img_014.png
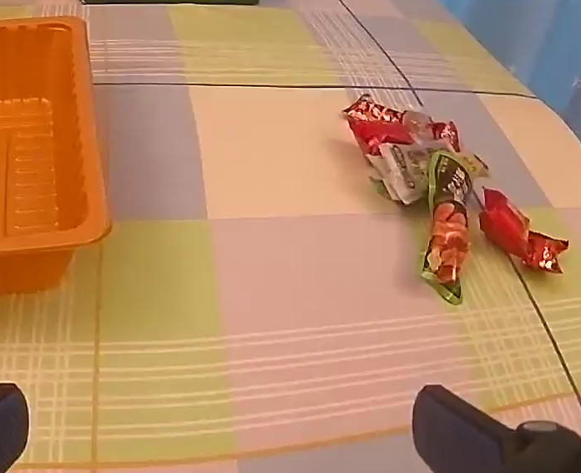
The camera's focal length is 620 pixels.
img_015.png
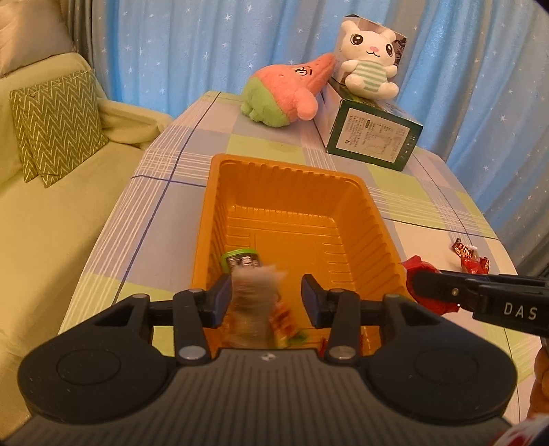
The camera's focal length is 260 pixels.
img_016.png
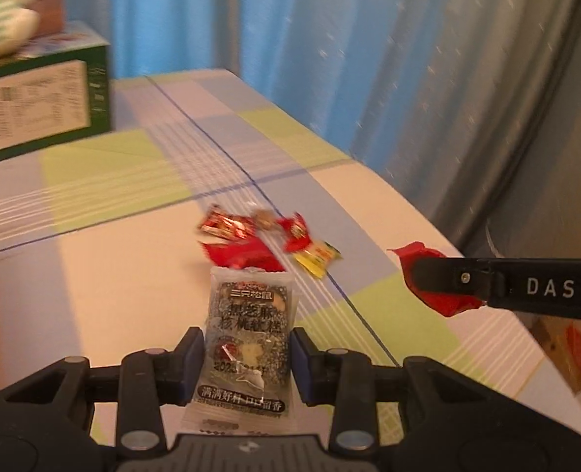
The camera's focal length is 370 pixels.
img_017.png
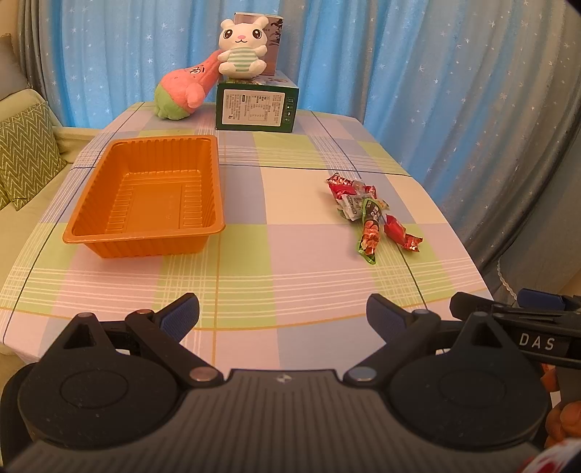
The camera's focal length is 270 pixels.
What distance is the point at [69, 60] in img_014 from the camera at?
440 mm
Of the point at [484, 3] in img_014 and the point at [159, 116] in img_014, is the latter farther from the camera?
Nope
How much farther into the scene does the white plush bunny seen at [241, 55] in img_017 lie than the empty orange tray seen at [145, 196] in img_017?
133 mm
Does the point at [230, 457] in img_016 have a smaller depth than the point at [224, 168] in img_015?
Yep
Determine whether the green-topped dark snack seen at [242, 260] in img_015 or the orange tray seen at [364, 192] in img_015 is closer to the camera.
The green-topped dark snack
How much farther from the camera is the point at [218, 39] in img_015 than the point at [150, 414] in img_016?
677 mm
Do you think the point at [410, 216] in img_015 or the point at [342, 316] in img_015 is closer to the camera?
The point at [342, 316] in img_015
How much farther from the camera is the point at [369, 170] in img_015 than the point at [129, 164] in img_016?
115 mm
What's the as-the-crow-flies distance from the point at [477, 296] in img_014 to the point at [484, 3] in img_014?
782 mm
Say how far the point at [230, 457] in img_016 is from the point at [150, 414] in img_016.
21 mm
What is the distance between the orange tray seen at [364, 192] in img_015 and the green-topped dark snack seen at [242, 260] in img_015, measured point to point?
188 mm
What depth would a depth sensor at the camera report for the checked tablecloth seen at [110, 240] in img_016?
307 mm
